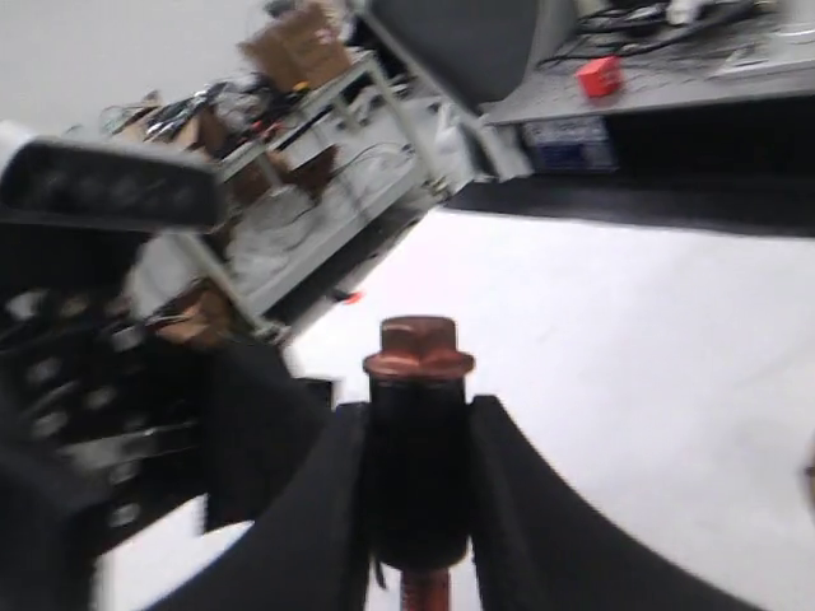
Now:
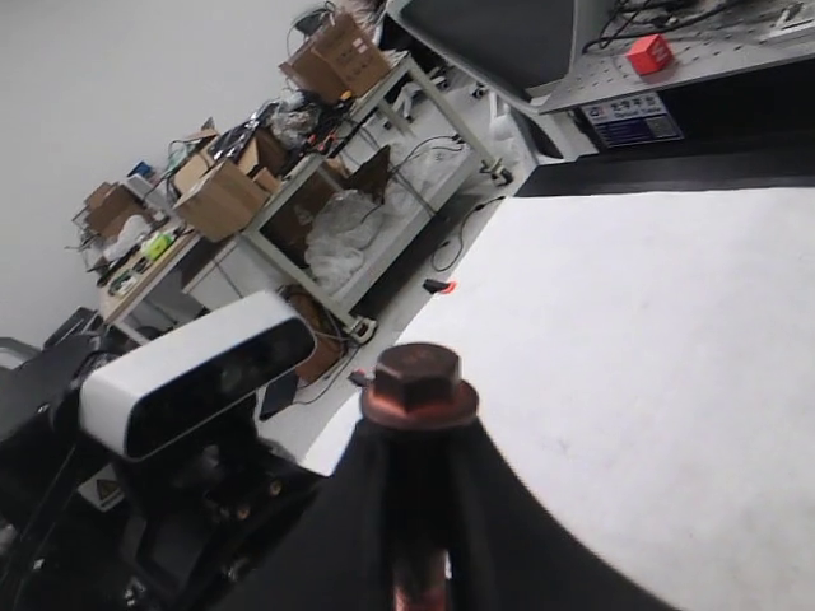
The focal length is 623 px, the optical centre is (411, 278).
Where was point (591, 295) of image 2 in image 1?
[501, 319]
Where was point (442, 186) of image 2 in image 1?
[381, 195]
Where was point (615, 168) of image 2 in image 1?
[548, 191]
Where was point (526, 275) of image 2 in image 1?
[439, 289]
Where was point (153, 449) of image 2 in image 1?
moved
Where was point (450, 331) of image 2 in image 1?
[350, 339]
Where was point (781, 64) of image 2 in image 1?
[727, 102]
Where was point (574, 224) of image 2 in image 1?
[497, 243]
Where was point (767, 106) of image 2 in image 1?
[707, 146]
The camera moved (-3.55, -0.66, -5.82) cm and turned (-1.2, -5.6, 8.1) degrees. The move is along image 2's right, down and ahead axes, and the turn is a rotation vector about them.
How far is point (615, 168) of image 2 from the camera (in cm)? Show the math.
Match in image 1: (548, 191)
Lens distortion: small
Without the rotation = (548, 191) rotated by (1.2, 5.6, -8.1) degrees = (599, 152)
Shift in x = 599 - 615 = -16 px
Pixels from centre = 599 - 411 = 188 px
Depth = (focal length · move right - pixels from centre · move ahead) / shift = (623 · (-3.55) - 188 · (-5.82)) / (-16) = (-2211.65 - (-1094.16)) / (-16) = -1117.49 / (-16) = 69.8 cm
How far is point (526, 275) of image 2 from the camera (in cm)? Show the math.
Match in image 1: (439, 289)
Lens distortion: small
Without the rotation = (439, 289) rotated by (1.2, 5.6, -8.1) degrees = (501, 268)
Shift in x = 501 - 526 = -25 px
Pixels from centre = 501 - 411 = 90 px
Depth = (focal length · move right - pixels from centre · move ahead) / shift = (623 · (-3.55) - 90 · (-5.82)) / (-25) = (-2211.65 - (-523.8)) / (-25) = -1687.85 / (-25) = 67.5 cm
